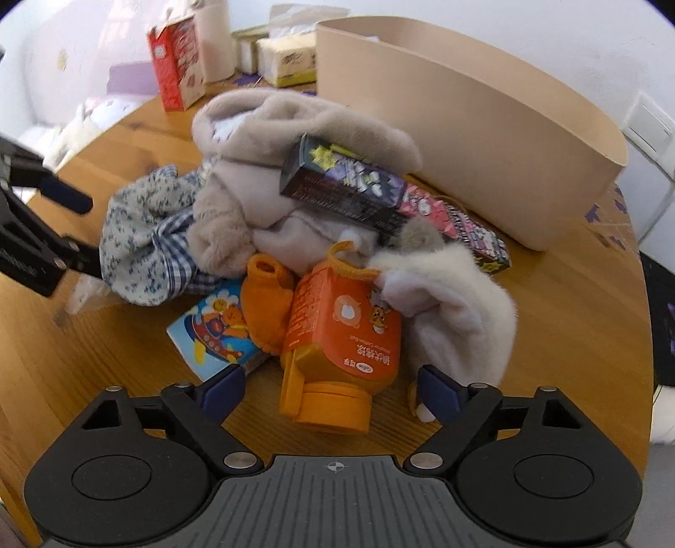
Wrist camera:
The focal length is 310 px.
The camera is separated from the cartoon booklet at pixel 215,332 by 16.6 cm.
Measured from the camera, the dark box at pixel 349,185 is 13.2 cm away.
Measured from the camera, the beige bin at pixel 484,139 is 18.4 cm away.
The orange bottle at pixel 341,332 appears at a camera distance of 14.0 cm.
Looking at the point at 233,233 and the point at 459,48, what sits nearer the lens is the point at 233,233.
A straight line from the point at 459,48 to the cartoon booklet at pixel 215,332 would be 40.9 cm long.
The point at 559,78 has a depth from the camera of 28.8 cm.
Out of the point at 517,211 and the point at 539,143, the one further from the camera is the point at 517,211.
